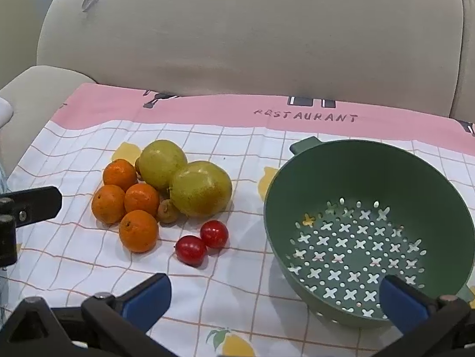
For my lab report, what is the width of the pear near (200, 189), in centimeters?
6.8
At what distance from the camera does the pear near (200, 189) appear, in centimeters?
33.1
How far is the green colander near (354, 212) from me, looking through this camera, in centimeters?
36.9
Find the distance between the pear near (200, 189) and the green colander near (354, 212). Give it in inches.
6.9
